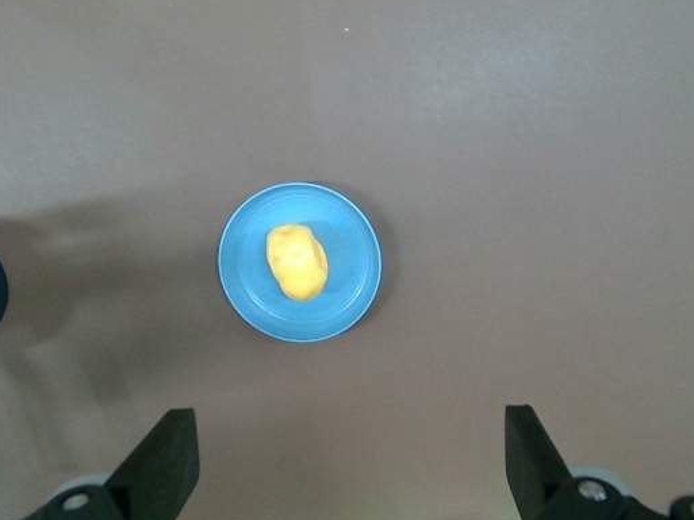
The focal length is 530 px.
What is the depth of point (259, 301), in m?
0.650
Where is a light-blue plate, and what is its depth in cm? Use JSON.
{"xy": [336, 222], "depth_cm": 63.2}
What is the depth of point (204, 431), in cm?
69.1
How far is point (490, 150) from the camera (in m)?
0.624
